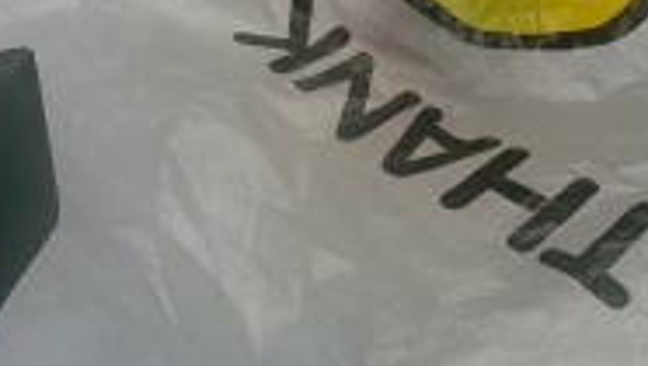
Please report the distance between the lens and the surface at (524, 102).
1: 8 inches 2: 4 inches
=> 1
Along the viewing direction, how far away is the surface at (336, 127)?
1: 3 inches 2: 7 inches
=> 2
I need to know if the surface at (555, 123) is closer than 4 inches to the camera.
1: Yes 2: No
=> 2
What is the Euclidean distance between the surface at (600, 81) and the surface at (555, 123)?
=> 1 inch
